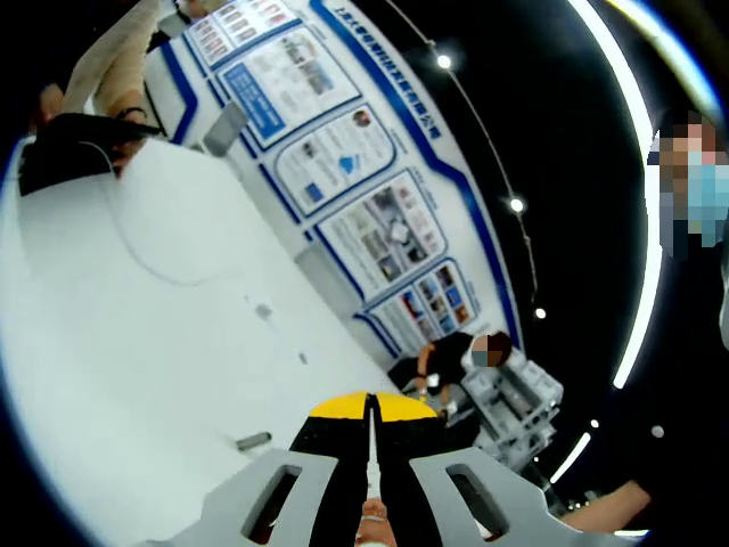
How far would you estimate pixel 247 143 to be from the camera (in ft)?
5.740

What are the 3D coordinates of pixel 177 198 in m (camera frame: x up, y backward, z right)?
(0.175, -0.384, -0.419)

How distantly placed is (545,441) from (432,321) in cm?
262.6

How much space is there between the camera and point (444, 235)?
2428 mm

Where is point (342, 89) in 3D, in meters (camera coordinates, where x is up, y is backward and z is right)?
(1.763, -1.734, -0.245)

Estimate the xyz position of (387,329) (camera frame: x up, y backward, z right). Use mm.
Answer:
(-569, -2663, 215)

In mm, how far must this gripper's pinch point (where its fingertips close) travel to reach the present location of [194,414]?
246

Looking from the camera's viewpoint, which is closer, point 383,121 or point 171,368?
point 171,368

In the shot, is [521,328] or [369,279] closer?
[369,279]

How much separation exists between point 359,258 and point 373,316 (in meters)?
0.660

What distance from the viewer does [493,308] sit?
9.611ft

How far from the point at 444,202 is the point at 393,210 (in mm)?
563

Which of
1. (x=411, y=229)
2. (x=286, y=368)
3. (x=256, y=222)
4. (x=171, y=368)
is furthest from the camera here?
(x=411, y=229)

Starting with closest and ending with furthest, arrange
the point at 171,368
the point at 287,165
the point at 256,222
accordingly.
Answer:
the point at 171,368, the point at 256,222, the point at 287,165

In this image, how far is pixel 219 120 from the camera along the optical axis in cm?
113.4

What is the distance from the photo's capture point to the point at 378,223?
2253mm

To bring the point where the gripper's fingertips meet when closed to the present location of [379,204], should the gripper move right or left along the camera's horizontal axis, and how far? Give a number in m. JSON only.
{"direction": "right", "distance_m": 0.102}

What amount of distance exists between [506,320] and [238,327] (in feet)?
11.616

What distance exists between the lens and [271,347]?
478 millimetres

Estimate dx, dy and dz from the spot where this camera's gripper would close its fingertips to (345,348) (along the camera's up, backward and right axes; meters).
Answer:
(-0.240, -0.899, -0.103)

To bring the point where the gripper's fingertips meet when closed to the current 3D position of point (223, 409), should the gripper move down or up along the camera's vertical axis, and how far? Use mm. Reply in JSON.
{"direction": "down", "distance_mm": 117}

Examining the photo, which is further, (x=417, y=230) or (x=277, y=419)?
(x=417, y=230)

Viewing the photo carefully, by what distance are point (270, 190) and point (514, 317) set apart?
3557 mm

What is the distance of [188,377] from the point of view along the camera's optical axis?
0.225 m

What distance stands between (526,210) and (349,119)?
85.28 inches

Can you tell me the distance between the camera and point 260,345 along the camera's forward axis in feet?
1.439

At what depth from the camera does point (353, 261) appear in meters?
2.327
